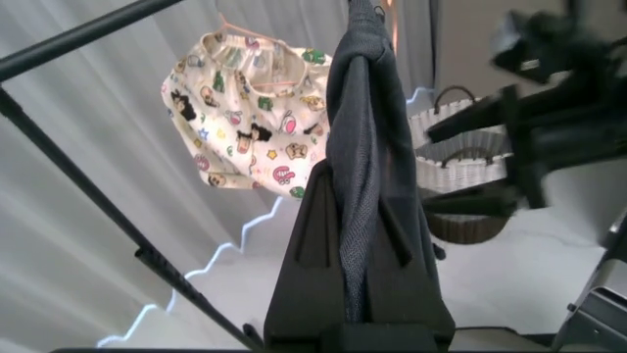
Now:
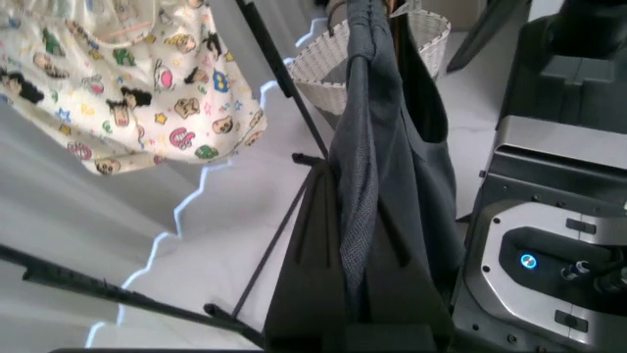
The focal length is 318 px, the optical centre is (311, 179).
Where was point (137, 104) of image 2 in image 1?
[258, 138]
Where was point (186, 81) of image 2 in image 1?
[305, 132]
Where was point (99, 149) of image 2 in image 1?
[215, 164]
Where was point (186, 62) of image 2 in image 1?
[311, 117]
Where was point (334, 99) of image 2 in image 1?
[424, 173]
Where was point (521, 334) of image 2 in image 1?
out of view
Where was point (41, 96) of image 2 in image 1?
[194, 116]
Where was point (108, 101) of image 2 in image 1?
[238, 131]
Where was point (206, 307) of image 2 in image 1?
[245, 326]
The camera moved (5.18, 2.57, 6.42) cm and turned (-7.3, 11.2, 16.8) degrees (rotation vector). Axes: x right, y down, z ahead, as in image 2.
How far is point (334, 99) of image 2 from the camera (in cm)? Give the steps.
In image 1: (424, 173)
Lens distortion: small
With the camera's turn undone = (424, 173) rotated by (7.3, -11.2, -16.8) degrees = (348, 111)
Parallax in x = 348 − 334 = 14 px
Pixels from centre = 348 − 311 = 37 px
Depth = (focal length × move right − pixels from centre × move ahead) ÷ parallax = (318 × 5.18 − 37 × 6.42) ÷ 14 = (1647.24 − 237.54) ÷ 14 = 1409.7 ÷ 14 = 100.7 cm
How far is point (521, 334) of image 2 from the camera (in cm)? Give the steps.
In image 1: out of view, so can't triangulate
Depth by eye ≈ 31.9 cm
